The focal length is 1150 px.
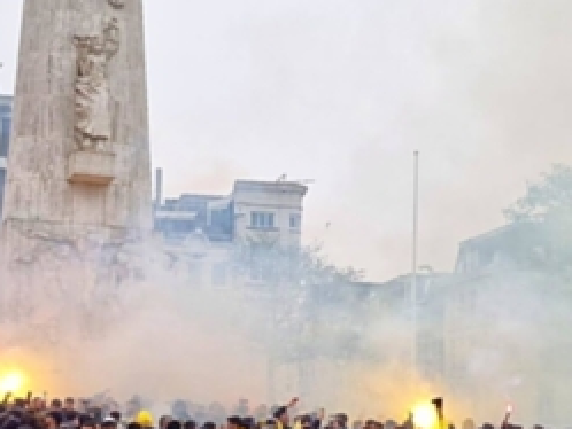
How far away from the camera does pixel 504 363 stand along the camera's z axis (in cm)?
3535

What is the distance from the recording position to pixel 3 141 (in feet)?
173

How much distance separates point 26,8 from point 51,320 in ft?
23.6

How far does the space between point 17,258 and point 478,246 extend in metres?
24.1

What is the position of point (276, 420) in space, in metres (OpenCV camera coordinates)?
(-0.13, 3.00, 16.45)

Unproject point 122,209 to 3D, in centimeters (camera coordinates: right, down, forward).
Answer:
(-372, -9, 2611)

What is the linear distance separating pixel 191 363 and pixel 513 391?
12.7 meters

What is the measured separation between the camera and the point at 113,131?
26.2 metres

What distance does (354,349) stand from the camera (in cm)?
3541

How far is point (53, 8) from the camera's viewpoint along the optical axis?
85.9 ft

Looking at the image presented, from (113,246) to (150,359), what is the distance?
269 centimetres

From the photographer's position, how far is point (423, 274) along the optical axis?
50.5 m

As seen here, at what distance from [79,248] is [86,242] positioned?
0.22 m

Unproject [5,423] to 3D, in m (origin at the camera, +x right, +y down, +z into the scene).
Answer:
(-3.45, 2.57, 13.83)

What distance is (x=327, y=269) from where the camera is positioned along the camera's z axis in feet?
135

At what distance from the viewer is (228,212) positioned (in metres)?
65.3

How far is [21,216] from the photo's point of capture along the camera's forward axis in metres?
25.3
